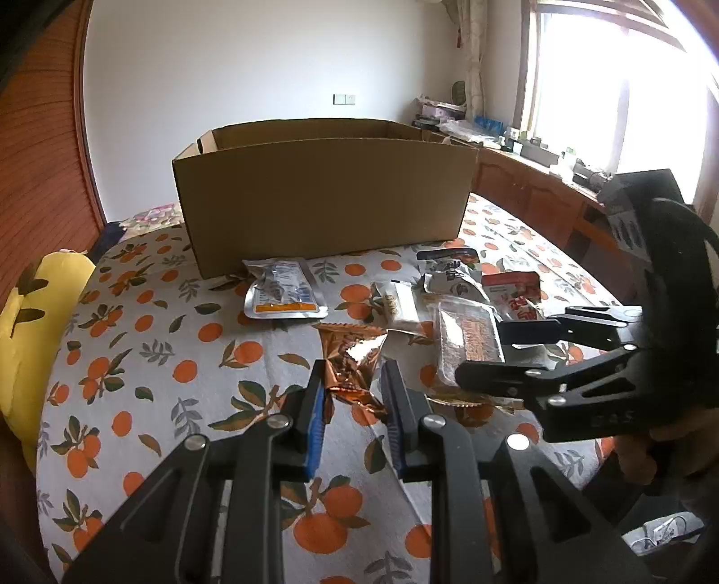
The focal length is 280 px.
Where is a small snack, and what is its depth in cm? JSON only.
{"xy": [286, 290], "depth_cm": 21.9}
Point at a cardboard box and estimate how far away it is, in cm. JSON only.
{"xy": [275, 187], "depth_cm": 21.2}
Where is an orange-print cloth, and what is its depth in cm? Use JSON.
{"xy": [161, 360], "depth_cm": 17.0}
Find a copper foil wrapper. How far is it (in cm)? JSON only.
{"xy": [350, 347], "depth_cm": 12.4}
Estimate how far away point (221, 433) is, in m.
0.138
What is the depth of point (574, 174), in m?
1.080
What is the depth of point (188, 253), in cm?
28.2
